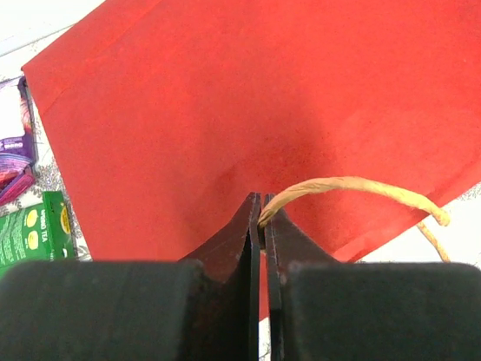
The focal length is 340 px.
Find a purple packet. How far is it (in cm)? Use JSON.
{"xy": [11, 137], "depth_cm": 37.1}
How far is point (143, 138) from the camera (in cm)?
23.1
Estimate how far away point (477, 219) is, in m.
0.282
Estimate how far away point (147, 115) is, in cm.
23.2
